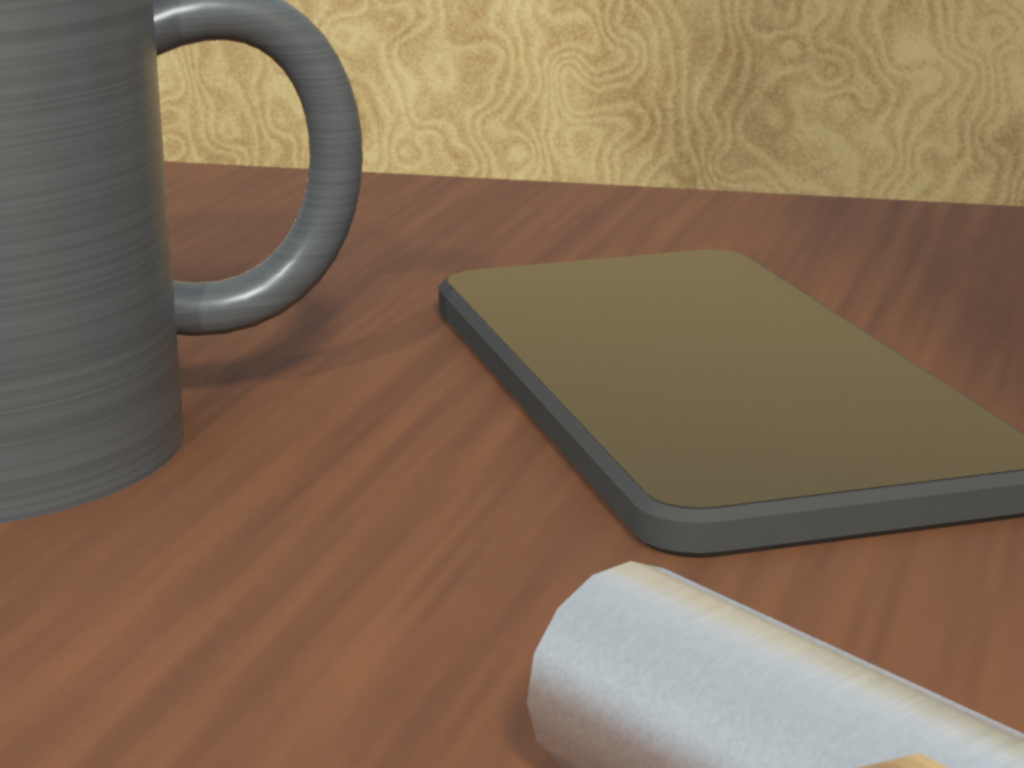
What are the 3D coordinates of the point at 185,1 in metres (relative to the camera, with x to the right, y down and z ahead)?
(-0.057, -0.066, 0.344)

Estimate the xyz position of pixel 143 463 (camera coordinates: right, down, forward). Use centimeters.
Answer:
(-6.4, 1.4, 34.3)

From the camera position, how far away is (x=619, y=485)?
318 millimetres

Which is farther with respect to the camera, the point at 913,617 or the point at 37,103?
the point at 37,103

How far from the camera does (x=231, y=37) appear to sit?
34.9 centimetres

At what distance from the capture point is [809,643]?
0.718 feet

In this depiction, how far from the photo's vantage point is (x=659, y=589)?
9.15 inches

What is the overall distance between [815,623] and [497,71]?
0.557 metres

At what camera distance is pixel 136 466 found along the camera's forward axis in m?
0.341

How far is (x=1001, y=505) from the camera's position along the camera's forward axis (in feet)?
1.039

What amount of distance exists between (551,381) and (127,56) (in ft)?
0.316

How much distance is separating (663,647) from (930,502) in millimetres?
103

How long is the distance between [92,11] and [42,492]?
79mm

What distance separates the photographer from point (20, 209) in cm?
31.2

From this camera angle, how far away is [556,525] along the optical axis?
0.320 meters

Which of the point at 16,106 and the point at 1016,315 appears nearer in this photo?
the point at 16,106

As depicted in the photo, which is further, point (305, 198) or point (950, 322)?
point (950, 322)

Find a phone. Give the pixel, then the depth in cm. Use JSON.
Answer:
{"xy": [732, 404], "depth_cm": 35.0}
